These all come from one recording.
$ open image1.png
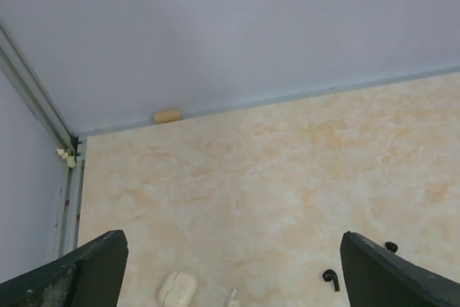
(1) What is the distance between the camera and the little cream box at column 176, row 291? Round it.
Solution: roughly 50 cm
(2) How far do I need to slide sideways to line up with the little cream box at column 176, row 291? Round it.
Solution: left 7 cm
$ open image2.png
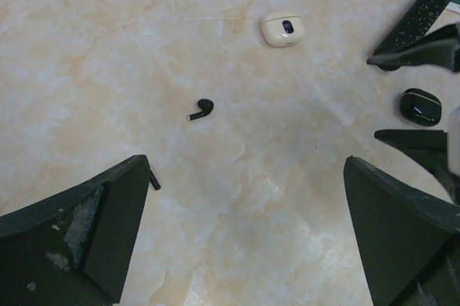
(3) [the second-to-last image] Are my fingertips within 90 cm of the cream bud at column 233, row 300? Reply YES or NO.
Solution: YES
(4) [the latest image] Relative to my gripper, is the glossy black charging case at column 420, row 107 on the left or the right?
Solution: right
